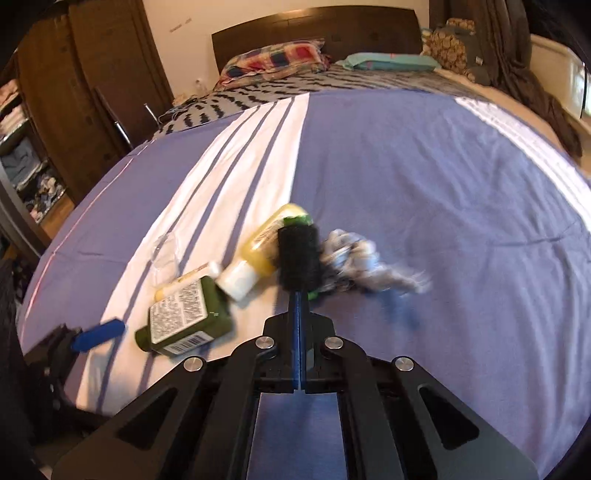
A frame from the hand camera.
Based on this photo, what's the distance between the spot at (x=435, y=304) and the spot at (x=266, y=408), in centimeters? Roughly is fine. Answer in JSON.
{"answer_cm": 12}
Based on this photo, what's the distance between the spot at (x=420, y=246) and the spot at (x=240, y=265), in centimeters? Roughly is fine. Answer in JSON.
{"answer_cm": 14}
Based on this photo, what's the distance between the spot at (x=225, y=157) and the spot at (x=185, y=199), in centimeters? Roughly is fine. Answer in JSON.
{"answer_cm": 11}
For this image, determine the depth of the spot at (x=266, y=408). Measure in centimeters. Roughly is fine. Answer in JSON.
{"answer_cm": 11}
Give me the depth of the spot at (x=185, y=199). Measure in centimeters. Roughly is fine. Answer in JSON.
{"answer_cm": 30}
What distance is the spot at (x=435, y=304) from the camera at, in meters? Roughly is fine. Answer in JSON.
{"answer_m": 0.12}
